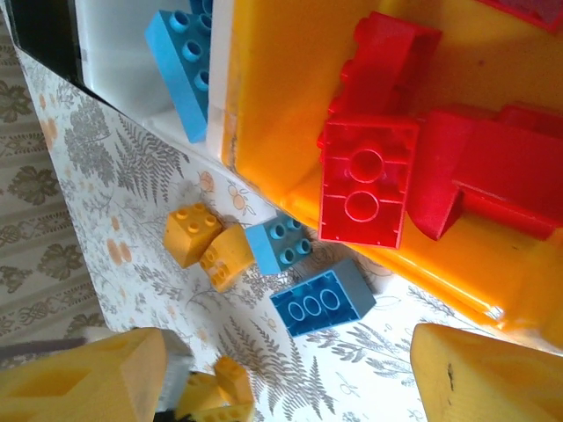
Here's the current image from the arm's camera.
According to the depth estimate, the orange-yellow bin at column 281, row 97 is 12.6 centimetres from the camera.
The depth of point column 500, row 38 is 12.7 centimetres.
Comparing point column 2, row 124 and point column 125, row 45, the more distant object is point column 2, row 124.
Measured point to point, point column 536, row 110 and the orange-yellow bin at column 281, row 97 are 8.5 centimetres apart.
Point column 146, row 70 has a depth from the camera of 20.5 centimetres.
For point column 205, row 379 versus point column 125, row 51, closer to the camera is point column 125, row 51.
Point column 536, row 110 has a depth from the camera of 11.1 centimetres.
